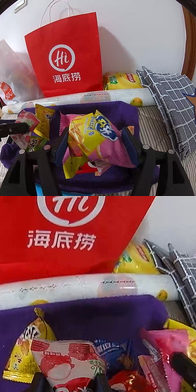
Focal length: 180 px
The extra depth of the spot at (151, 277) over the red-and-white strawberry snack packet at pixel (66, 370) is 23.8 cm.
In this image, the depth of the spot at (55, 350) is roughly 11.6 cm.
From the lens, the spot at (18, 265) is about 23.2 cm away.
distance from the spot at (28, 285) to the red-and-white strawberry snack packet at pixel (66, 370) is roughly 14.1 cm
Judging by eye, the spot at (28, 285) is 21.1 cm from the camera.
The additional distance from the camera to the spot at (186, 206), beyond the spot at (192, 290), is 7.3 cm.
The distance between the camera and the spot at (76, 327) comes out to 23.8 cm.
